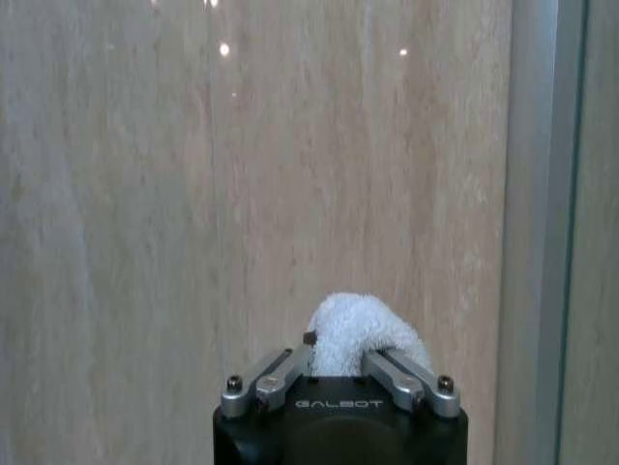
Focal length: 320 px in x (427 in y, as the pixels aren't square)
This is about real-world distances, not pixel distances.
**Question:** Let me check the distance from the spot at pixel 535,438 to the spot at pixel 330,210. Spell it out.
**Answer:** Twenty-two centimetres.

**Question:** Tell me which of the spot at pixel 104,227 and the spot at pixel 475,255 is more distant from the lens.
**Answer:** The spot at pixel 475,255.

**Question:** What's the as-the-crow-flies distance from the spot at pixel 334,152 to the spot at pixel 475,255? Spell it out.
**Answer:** Fourteen centimetres.

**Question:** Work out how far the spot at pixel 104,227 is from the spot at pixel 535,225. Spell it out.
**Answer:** Thirty-three centimetres.

